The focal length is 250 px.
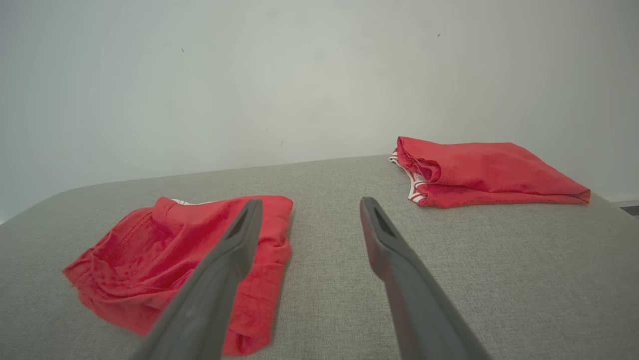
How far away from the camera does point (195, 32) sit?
534mm

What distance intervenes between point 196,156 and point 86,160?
0.342 meters

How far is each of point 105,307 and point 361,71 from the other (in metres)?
0.590

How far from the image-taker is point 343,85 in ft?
1.878

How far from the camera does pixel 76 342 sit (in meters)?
0.203

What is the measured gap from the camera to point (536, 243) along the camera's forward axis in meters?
0.240

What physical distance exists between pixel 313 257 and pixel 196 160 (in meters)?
0.568

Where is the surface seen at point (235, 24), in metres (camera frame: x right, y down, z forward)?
(-0.180, -0.379, 0.524)

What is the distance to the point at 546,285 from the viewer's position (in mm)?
202

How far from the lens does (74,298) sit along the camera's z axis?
0.789 feet

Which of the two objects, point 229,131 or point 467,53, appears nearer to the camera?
point 467,53

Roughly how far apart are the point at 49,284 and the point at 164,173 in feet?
1.626

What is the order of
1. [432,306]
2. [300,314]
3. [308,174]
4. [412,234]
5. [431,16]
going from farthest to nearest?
[431,16]
[308,174]
[412,234]
[300,314]
[432,306]

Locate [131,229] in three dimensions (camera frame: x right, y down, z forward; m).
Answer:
(-0.168, 0.027, 0.217)

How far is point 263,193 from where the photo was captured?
14.79 inches

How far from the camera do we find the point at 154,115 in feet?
2.051

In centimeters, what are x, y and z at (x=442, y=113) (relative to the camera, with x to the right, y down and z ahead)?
(29.9, -20.6, 58.9)

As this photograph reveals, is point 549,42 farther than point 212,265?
Yes

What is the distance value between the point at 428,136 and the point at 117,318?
66.3 centimetres

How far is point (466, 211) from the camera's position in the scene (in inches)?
11.33

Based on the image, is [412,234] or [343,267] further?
[412,234]

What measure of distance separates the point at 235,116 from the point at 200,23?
204 mm

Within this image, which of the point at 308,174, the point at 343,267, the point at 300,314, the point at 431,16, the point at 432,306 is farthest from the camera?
the point at 431,16
